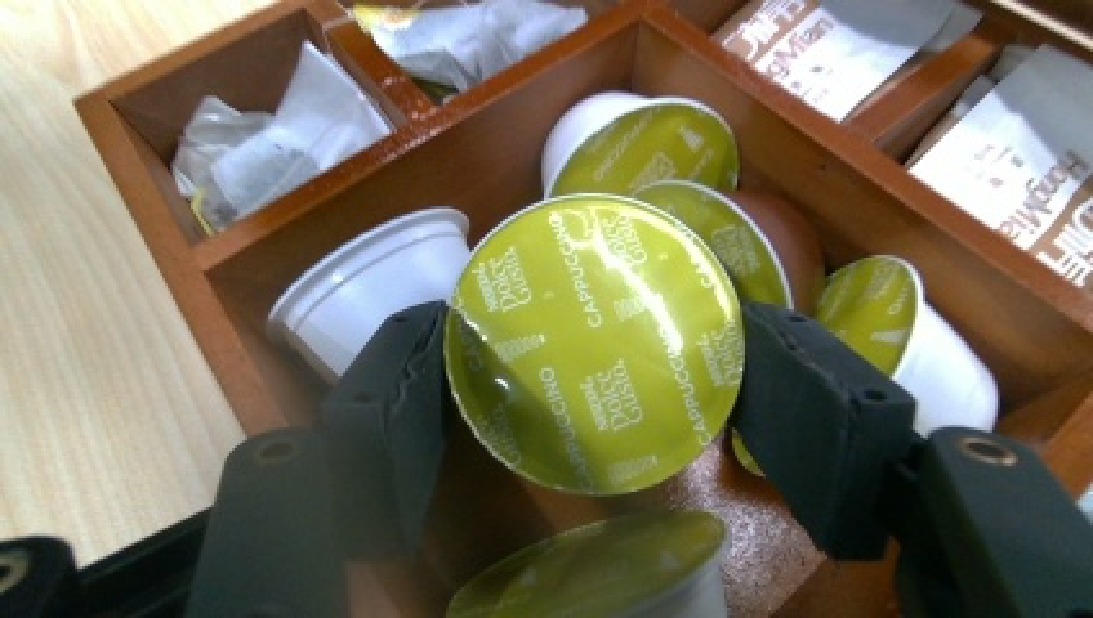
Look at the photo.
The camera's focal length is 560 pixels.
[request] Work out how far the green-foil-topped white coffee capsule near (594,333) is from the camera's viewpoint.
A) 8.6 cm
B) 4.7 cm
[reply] A
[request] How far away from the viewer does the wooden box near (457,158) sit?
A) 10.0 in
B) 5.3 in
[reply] B
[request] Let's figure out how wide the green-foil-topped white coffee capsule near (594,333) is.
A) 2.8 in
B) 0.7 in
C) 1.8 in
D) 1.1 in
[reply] C
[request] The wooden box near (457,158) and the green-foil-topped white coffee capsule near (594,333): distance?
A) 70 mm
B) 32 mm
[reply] A
